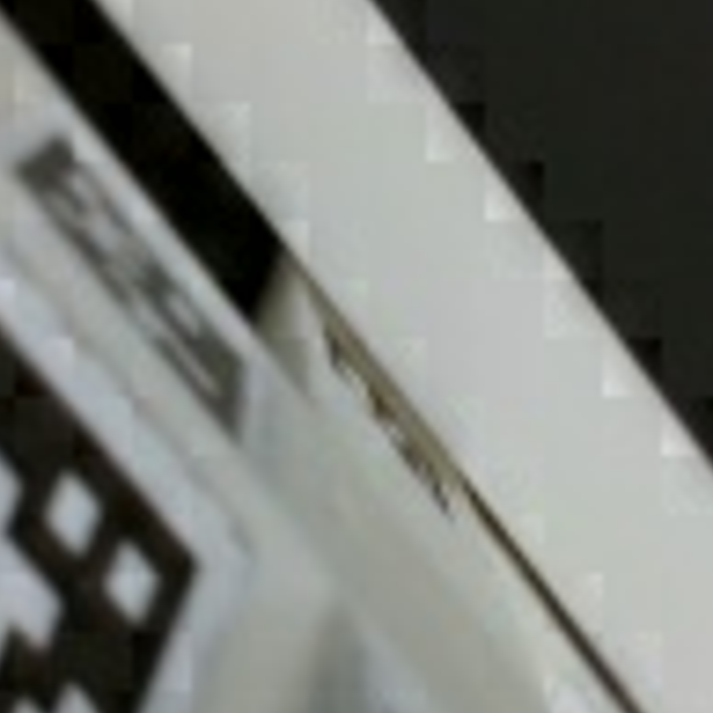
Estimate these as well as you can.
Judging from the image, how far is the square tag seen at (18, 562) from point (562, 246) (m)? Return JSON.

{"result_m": 0.116}

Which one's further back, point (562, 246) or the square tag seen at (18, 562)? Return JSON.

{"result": "point (562, 246)"}

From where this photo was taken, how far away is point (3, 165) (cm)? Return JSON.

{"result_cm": 8.1}

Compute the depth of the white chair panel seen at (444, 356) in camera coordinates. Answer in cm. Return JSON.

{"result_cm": 15.5}

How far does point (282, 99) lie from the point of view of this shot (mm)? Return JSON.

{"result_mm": 151}

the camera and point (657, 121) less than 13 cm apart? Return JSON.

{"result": false}

